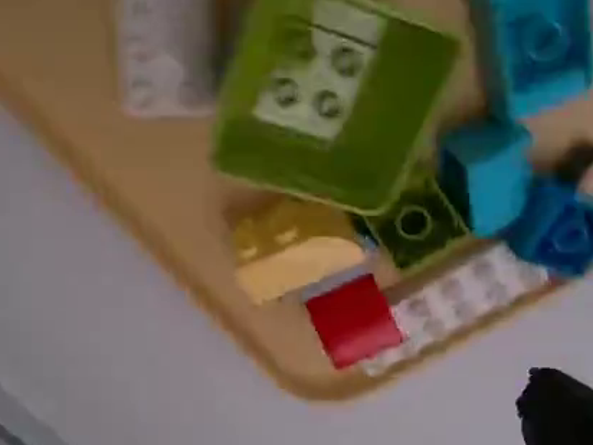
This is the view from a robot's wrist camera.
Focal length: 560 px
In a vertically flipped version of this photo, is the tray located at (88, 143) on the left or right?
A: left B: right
A
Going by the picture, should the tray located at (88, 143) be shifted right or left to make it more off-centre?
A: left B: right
A
